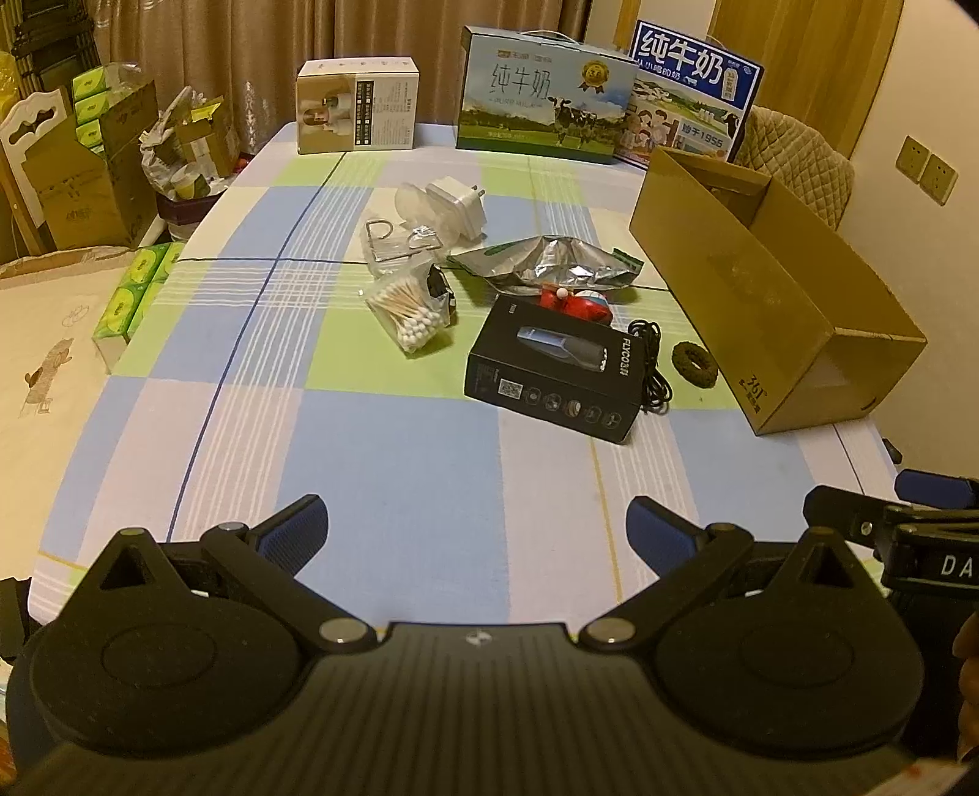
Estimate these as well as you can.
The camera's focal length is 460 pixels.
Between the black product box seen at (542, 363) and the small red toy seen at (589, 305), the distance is 3.7 inches.
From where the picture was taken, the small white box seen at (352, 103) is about 21.8 inches away.
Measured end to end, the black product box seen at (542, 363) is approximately 4.9 inches.
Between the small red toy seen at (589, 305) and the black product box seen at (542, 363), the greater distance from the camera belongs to the small red toy.
